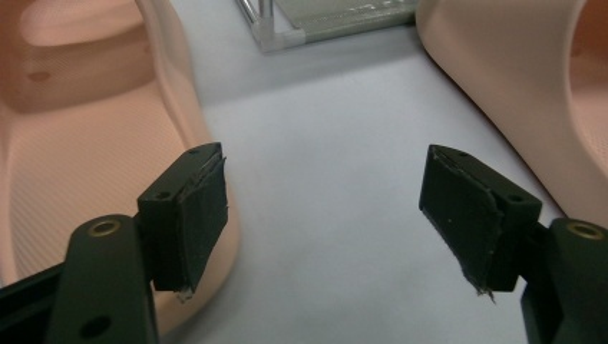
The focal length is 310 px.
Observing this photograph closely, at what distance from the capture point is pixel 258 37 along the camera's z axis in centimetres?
22.8

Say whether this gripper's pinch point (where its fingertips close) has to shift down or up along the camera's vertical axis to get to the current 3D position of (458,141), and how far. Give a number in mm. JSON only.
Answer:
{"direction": "up", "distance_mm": 25}

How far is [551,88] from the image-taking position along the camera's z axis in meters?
0.161

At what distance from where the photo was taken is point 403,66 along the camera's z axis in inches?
9.07

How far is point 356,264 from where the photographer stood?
14.2cm

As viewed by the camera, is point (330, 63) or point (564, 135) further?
point (330, 63)

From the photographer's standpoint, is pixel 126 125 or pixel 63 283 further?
pixel 126 125

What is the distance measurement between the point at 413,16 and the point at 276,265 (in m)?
0.240

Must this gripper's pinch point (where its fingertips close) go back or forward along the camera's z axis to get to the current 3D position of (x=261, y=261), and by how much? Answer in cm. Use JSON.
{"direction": "forward", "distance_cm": 2.8}

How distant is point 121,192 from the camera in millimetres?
147

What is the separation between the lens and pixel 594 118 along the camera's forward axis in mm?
179

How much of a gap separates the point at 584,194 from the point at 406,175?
3.35 inches

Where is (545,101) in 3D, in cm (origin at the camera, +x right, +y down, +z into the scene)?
(13.0, -3.8, 16.4)

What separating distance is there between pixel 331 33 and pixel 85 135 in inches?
7.22

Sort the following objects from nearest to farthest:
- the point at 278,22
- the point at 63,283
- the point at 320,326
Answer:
the point at 63,283 → the point at 320,326 → the point at 278,22

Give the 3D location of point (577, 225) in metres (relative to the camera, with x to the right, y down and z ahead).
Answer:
(0.063, 0.013, 0.071)

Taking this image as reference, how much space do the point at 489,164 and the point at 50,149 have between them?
241 millimetres

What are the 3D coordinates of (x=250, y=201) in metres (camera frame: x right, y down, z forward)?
(-0.027, 0.015, 0.158)

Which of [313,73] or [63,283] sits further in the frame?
[313,73]

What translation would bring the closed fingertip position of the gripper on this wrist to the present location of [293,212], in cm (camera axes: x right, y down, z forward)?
(-1.5, 1.4, 4.3)

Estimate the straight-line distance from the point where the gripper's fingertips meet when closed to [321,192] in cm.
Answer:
5.1

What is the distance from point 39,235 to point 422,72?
24.4cm

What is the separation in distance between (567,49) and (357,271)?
15.0 centimetres

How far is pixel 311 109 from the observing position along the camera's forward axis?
7.85 inches

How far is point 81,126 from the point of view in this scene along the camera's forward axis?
0.560ft

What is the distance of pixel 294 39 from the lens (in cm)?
23.4

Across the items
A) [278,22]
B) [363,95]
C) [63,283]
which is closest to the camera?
[63,283]
